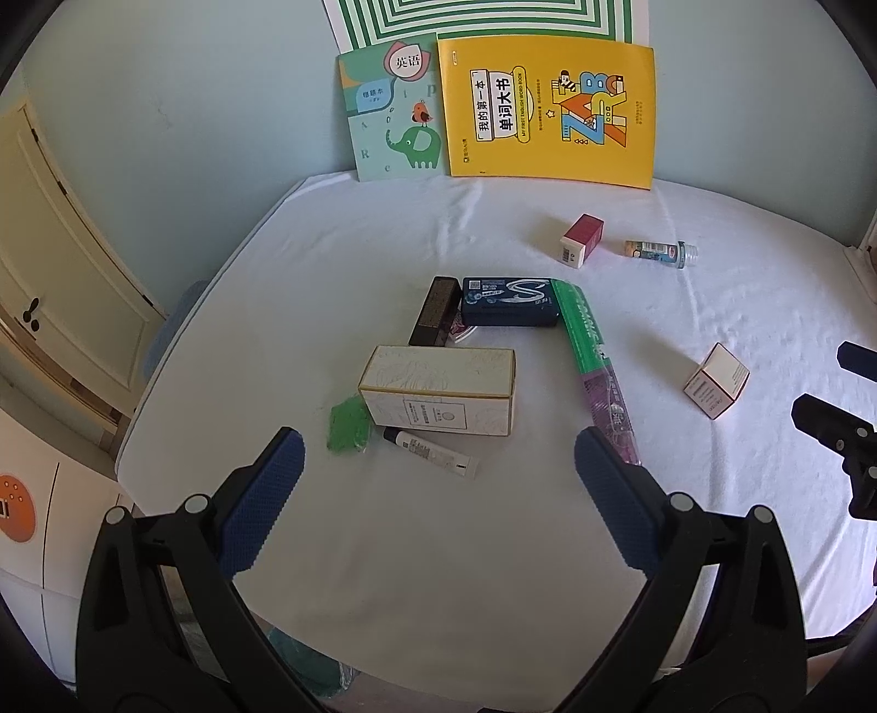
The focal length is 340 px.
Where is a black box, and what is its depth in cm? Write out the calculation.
Position in the image: (434, 318)
Edges: (422, 307), (454, 319)
Span in pixels = √((454 - 422)² + (319 - 307)²) = 34 px
Actual span ≈ 3.0 cm
Distance = focal length × actual span / span in pixels = 340 × 3.0 / 34 = 30.0 cm
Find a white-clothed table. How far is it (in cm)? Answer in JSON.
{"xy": [439, 547], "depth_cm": 21.6}
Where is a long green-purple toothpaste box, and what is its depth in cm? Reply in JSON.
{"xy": [593, 367], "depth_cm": 25.9}
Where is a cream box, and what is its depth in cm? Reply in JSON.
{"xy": [439, 393], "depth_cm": 22.7}
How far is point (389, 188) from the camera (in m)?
0.505
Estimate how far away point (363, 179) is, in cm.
53.9
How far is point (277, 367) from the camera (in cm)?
33.7
